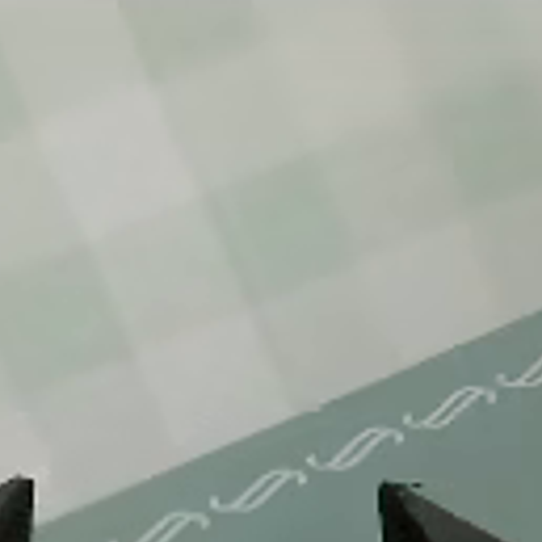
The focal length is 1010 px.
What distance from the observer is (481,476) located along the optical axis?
0.33 m

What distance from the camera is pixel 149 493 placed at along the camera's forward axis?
0.31 metres

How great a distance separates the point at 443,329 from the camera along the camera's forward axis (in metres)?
0.33

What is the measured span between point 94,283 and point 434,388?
0.12 metres

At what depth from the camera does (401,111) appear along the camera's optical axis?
0.33m

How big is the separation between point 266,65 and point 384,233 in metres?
0.07

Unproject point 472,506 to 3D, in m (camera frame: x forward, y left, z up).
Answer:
(0.332, -0.067, -0.078)

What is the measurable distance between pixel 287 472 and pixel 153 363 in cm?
5.6

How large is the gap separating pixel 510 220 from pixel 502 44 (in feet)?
0.19

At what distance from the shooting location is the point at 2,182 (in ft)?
0.99

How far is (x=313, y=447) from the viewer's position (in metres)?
0.32

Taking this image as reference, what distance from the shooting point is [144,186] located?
311mm

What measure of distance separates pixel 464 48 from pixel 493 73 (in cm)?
1.3

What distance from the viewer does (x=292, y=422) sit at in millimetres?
319

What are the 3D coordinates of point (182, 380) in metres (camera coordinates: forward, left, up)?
(0.312, 0.027, -0.034)

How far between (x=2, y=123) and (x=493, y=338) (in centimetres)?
17.0

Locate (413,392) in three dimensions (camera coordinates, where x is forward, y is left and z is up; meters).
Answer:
(0.329, -0.046, -0.040)

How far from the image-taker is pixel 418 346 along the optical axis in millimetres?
329
